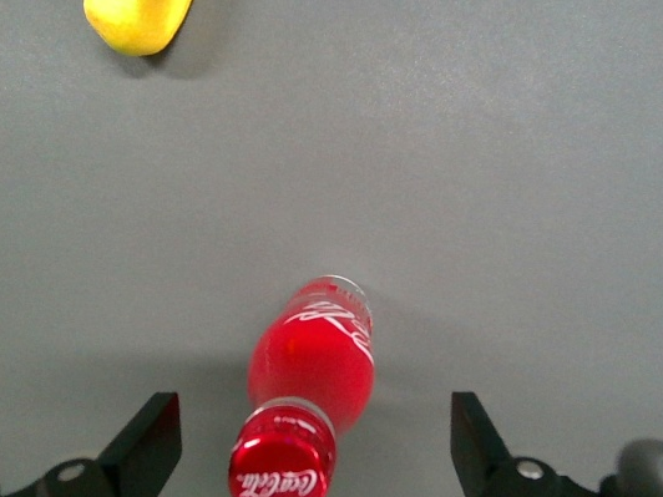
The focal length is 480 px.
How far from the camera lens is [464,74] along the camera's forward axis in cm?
28.5

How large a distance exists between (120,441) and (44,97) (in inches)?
10.38

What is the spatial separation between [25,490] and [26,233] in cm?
25.0

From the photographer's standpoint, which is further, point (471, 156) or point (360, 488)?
point (360, 488)

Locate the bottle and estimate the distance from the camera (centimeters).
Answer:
(305,378), 15.4 centimeters

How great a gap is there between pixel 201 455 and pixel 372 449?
11.0 cm

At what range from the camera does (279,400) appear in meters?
0.130

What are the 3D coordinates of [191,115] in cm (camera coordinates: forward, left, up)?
(29.5, 8.6, 8.2)

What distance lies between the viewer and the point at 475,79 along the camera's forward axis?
0.285 meters

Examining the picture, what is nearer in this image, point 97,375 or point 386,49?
point 386,49

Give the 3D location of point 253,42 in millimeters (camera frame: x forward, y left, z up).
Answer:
(289, 47, 125)

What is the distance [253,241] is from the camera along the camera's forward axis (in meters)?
0.300

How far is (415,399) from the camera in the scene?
11.97 inches

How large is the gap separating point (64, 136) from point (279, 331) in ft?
0.713

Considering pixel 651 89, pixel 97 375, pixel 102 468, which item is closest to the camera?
pixel 102 468

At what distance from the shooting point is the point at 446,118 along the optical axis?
11.35 inches

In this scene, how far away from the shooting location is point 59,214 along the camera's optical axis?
0.304m

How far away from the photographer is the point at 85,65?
29.5cm
